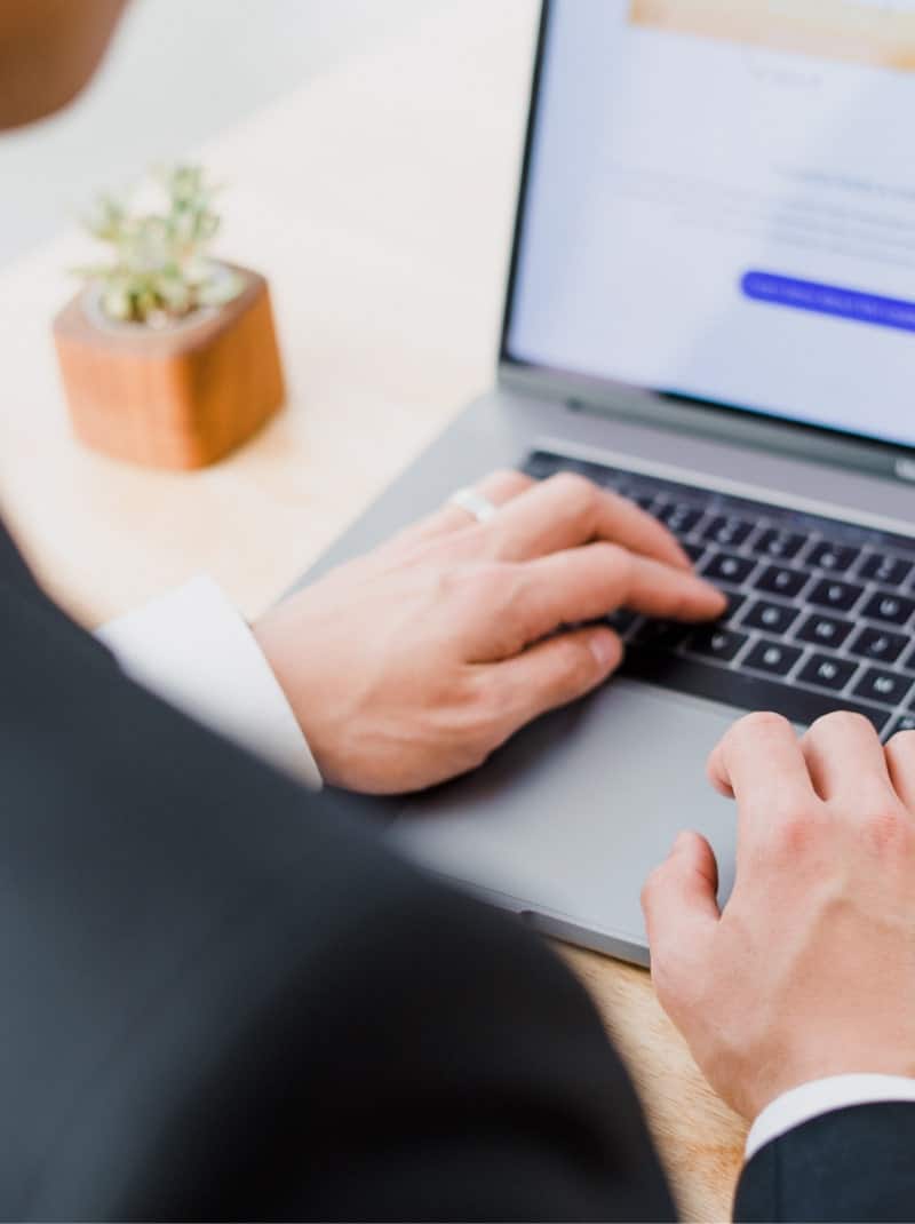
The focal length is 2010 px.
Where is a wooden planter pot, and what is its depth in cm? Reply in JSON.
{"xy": [172, 380], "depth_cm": 75.0}
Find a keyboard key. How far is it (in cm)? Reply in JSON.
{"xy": [742, 686], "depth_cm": 65.2}
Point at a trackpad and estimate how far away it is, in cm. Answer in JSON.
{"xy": [580, 809], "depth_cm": 61.3}
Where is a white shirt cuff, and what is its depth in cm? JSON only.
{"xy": [212, 670], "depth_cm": 65.3}
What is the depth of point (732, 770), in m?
0.59
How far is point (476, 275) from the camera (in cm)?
90.9
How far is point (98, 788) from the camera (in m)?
0.36
